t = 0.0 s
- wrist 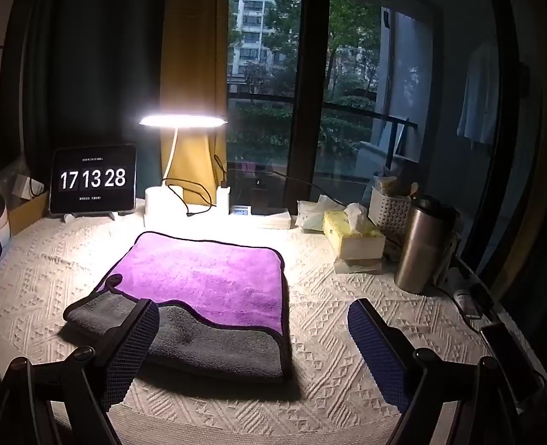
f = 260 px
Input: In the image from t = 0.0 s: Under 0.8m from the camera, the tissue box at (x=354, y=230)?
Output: Yep
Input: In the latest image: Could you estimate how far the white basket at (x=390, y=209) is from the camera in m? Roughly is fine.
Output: About 0.55m
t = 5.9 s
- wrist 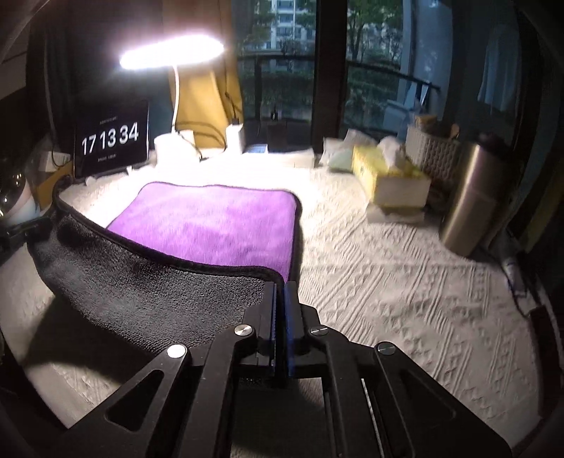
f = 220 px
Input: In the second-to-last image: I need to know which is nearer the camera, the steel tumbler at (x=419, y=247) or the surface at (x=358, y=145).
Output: The steel tumbler at (x=419, y=247)
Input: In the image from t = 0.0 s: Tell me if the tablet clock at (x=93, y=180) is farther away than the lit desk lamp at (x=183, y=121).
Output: Yep
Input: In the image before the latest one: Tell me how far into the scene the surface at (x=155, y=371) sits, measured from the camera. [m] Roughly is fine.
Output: About 0.23m
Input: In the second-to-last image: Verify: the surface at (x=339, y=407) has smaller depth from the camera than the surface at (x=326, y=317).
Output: Yep
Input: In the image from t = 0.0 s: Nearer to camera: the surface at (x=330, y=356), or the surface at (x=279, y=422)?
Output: The surface at (x=279, y=422)
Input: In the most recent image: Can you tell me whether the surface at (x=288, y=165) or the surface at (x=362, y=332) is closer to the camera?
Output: The surface at (x=362, y=332)
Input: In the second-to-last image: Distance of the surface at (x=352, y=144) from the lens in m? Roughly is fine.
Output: About 2.49m
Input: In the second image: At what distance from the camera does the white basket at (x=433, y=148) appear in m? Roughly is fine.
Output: About 0.32m
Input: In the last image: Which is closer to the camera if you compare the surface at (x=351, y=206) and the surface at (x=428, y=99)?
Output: The surface at (x=351, y=206)
